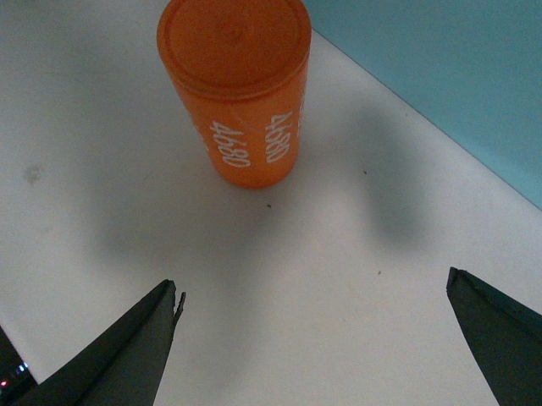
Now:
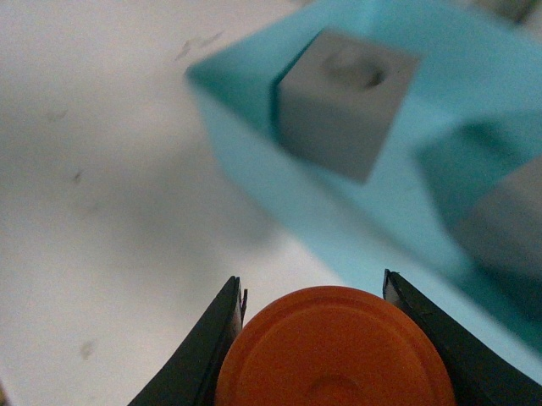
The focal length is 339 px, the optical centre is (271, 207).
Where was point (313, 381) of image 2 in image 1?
moved
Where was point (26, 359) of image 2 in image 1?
out of view
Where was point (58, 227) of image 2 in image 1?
out of view
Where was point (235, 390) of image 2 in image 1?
on the gripper
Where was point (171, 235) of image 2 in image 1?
[144, 40]
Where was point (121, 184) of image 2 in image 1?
out of view
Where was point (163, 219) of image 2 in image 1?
[132, 20]
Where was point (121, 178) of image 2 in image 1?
out of view
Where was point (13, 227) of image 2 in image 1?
out of view
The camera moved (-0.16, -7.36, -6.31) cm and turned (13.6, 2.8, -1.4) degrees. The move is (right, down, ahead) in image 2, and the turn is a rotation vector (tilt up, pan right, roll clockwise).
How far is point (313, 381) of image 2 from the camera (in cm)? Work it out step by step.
In image 1: it moved, so can't triangulate
Depth by eye ≈ 6.6 cm
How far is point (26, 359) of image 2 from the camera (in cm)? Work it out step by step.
In image 1: out of view, so can't triangulate
Depth by eye ≈ 22.1 cm
